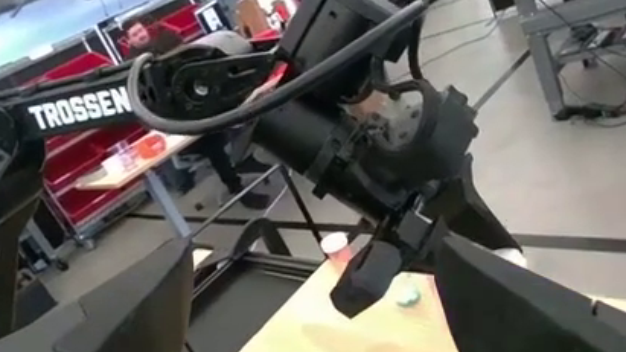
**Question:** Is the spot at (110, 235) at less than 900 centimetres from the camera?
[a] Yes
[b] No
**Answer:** a

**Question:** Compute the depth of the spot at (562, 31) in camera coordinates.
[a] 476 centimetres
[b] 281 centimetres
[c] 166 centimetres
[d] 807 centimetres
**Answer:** b

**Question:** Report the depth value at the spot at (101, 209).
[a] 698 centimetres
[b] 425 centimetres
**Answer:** b

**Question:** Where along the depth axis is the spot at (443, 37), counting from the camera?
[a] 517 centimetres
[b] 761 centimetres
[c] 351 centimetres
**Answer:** a

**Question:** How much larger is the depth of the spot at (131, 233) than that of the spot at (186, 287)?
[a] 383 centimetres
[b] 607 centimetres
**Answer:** a

